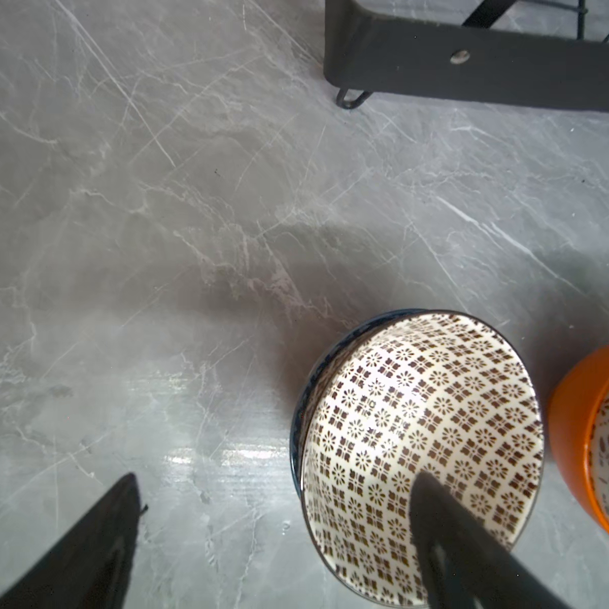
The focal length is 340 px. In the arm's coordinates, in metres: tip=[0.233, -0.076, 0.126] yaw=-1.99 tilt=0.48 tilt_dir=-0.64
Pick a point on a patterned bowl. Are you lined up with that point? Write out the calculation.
Patterned bowl: pixel (419, 412)
Going straight down, the gripper lands at: (258, 386)
Offset right in the image ≈ 0.084 m
Offset up in the image ≈ -0.006 m
Image right, in the arm's axes = (cos(yaw), sin(yaw)) = (cos(-1.99), sin(-1.99)) = (-0.407, -0.913)
Image up, in the arm's axes = (-sin(yaw), cos(yaw)) = (0.913, -0.407)
Move = offset right · image right + offset up · image up = 0.084 · (-0.407, -0.913) + (-0.006) · (0.913, -0.407) = (-0.040, -0.074) m
Goal = tip + move = (0.233, -0.076) + (-0.040, -0.074) = (0.193, -0.150) m
Distance to move = √((-0.040)² + (-0.074)²) = 0.084 m
Lined up (within 0.02 m)? 0.084 ≥ 0.02, so no
